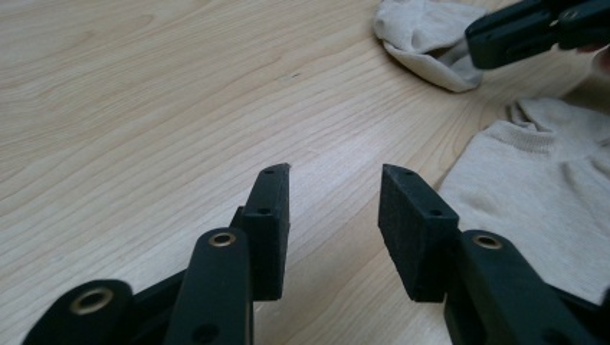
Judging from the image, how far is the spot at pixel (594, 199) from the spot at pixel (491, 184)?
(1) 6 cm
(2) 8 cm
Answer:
(1) 6 cm
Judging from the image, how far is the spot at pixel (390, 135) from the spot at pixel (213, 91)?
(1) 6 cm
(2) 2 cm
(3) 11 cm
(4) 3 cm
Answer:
(3) 11 cm
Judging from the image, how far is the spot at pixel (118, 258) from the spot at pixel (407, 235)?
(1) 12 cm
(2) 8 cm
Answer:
(1) 12 cm
